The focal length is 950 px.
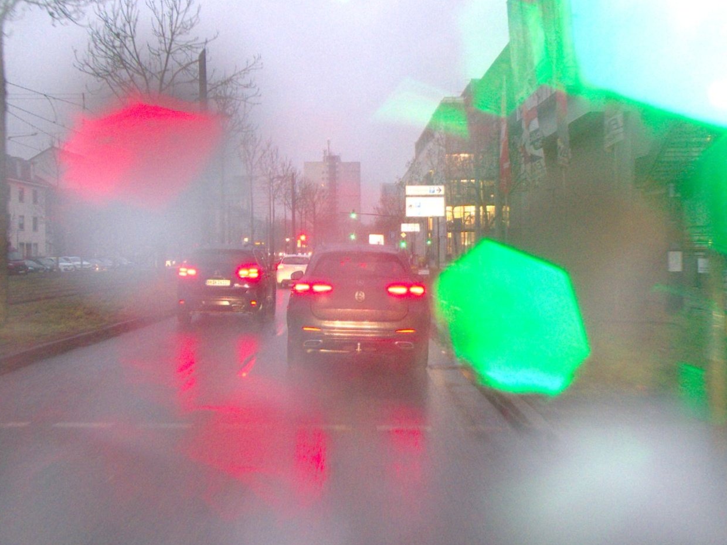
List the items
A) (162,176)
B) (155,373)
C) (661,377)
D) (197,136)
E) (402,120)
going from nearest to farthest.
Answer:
(661,377), (155,373), (162,176), (197,136), (402,120)

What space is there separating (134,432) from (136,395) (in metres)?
2.11

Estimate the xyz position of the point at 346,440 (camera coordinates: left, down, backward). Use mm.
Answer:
(206, 1913, -11398)

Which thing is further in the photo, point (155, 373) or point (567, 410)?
point (155, 373)

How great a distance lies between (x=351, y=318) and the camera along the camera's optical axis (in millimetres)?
11541

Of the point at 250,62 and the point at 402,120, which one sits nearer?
the point at 250,62

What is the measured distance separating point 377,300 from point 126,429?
13.8 feet

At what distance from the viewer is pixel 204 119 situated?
34.7 meters

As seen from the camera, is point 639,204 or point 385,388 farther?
point 639,204

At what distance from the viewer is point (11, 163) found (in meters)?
15.6

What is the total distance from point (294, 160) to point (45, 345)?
35434 mm

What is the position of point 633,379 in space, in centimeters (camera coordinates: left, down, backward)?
(-307, 116, -1076)

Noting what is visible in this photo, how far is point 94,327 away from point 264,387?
6963 mm

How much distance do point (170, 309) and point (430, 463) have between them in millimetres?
12836

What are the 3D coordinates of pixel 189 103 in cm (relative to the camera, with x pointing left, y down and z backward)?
(532, -493, -2893)

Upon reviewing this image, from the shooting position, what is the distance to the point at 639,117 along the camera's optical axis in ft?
162

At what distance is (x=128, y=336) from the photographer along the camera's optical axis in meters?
17.4

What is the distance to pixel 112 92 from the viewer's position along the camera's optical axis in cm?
2779

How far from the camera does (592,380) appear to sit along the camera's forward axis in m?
10.9

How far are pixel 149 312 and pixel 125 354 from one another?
754cm

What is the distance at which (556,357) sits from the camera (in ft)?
43.4

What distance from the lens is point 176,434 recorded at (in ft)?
26.0

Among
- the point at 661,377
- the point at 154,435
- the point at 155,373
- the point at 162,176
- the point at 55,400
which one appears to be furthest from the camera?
the point at 162,176
